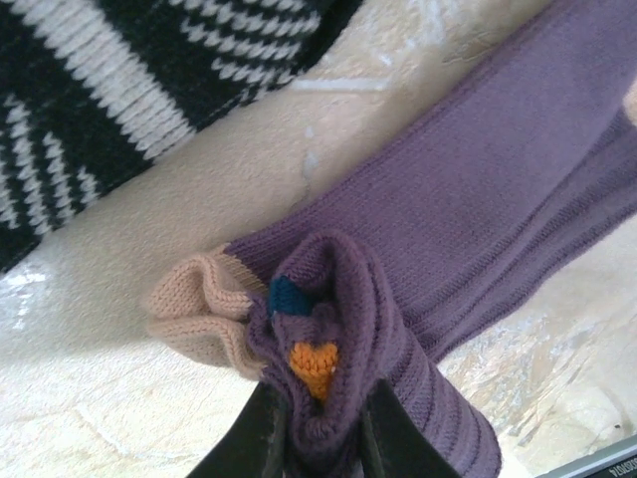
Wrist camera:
Give me the range from the camera to the purple sock located at (478, 199).
10.8 cm
Let me check the distance from the spot at pixel (381, 67) to the purple sock located at (478, 199).
4.5 cm
Quick one: depth of the spot at pixel (381, 67)?
9.4 cm
Is the spot at pixel (145, 138) further back in the scene than the spot at pixel (235, 189)? Yes or no?
No
need distance the spot at pixel (74, 357) to the spot at pixel (235, 189)
5.7 cm
The spot at pixel (331, 187) is how far from the camera?
9.7 cm
Quick one: depth of the spot at pixel (186, 234)?
9.2 cm
what is distance of the spot at pixel (74, 357) to the camera
9.3 cm
